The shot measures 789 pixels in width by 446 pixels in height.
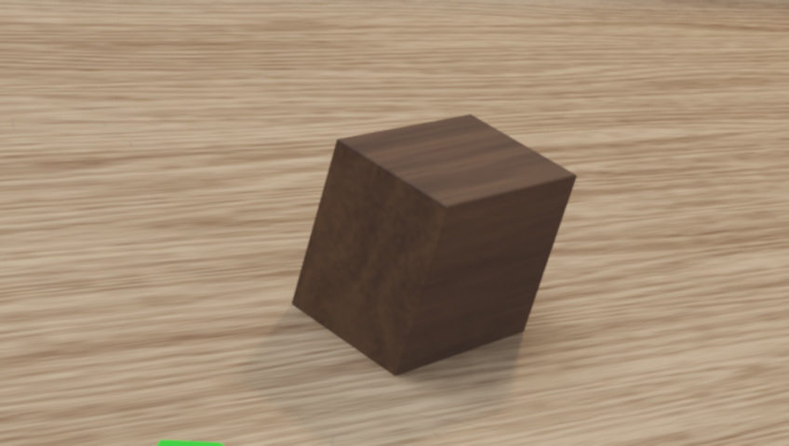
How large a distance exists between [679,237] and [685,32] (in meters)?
0.33

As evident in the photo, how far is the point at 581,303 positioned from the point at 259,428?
0.639ft

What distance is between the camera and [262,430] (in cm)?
58.8

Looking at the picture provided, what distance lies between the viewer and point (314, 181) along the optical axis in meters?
0.78

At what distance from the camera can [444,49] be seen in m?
0.98

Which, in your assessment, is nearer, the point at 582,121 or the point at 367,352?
the point at 367,352

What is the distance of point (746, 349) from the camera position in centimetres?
74.1

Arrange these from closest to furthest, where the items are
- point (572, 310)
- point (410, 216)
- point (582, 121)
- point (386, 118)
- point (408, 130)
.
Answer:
1. point (410, 216)
2. point (408, 130)
3. point (572, 310)
4. point (386, 118)
5. point (582, 121)

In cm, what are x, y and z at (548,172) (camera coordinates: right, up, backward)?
(5.7, 1.9, -66.7)

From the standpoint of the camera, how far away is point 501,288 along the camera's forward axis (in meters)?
0.67

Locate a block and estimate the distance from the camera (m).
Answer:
(431,240), 0.622 m

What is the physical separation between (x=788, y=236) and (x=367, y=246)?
11.80 inches

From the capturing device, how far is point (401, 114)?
874mm

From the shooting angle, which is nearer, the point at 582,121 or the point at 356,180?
the point at 356,180

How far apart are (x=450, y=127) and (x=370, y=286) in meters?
0.08

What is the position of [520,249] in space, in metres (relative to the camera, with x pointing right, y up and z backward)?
(0.046, -0.010, -0.667)

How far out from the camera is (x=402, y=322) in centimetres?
63.7

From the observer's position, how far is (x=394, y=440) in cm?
60.5
